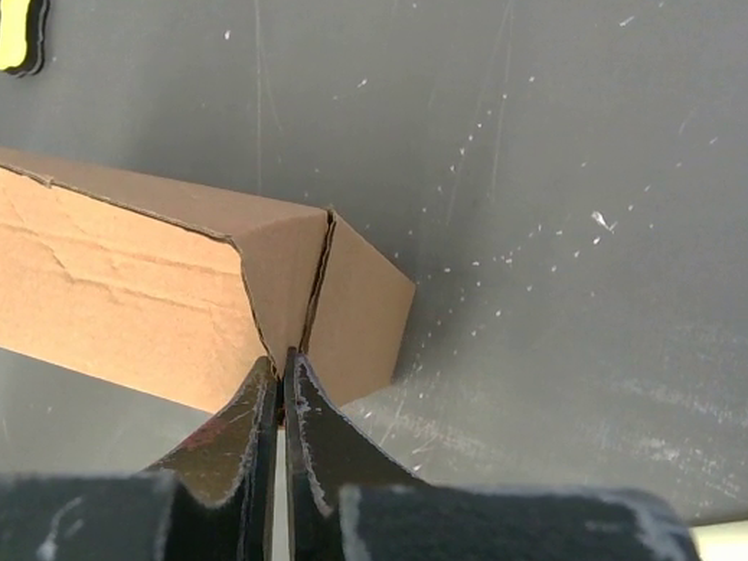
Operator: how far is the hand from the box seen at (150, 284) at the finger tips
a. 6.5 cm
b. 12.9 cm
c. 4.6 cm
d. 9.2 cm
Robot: c.
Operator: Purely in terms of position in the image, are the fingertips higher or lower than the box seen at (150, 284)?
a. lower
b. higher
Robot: a.
